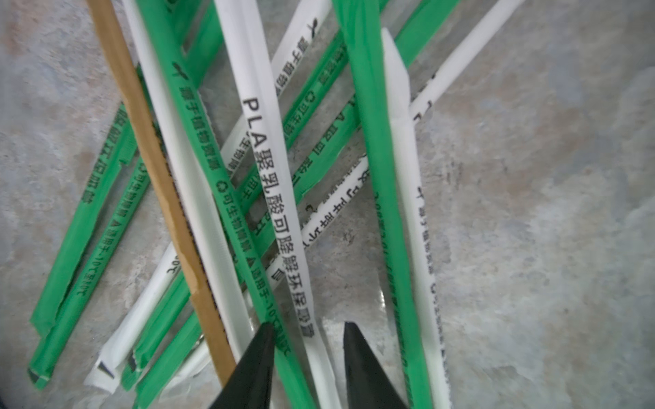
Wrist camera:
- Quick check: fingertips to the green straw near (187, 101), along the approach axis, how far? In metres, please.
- 0.025 metres
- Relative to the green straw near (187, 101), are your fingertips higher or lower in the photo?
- lower
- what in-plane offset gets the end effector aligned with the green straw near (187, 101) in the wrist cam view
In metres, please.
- 0.045 metres to the left, 0.082 metres up
